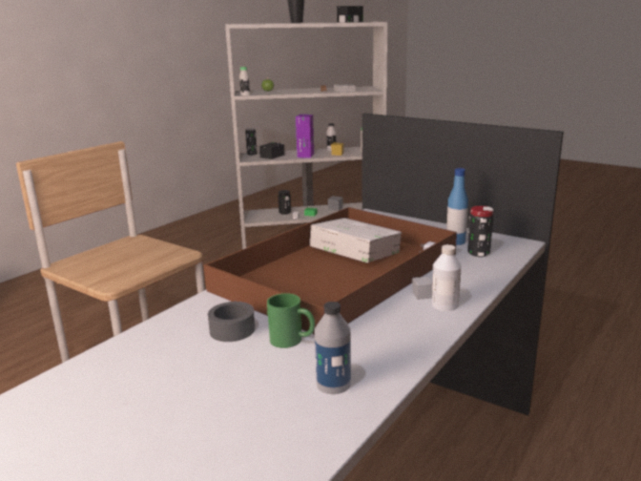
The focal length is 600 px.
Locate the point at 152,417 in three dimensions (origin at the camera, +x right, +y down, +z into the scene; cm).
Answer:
(-30.1, 31.7, 108.2)

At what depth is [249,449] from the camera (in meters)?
0.994

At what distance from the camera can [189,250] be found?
2.337 m

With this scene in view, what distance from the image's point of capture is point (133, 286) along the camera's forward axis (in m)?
2.057

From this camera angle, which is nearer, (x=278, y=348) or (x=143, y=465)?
(x=143, y=465)

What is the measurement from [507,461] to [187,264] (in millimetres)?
1298

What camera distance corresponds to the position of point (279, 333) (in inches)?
50.20

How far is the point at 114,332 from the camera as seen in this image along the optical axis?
6.738 ft

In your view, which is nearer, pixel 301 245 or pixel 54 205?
pixel 301 245

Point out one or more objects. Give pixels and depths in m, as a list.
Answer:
- bottle (446,281): 1.392 m
- jar (480,231): 1.691 m
- box (355,240): 1.661 m

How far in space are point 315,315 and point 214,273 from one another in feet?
1.104

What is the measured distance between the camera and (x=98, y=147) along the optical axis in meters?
2.302

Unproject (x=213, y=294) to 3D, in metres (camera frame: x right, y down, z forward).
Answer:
(-0.275, 0.139, 1.544)

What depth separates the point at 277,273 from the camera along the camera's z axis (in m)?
1.649

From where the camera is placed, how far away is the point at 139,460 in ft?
3.212

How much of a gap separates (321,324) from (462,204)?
834 mm

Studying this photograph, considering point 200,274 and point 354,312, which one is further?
point 200,274

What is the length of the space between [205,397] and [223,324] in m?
0.206
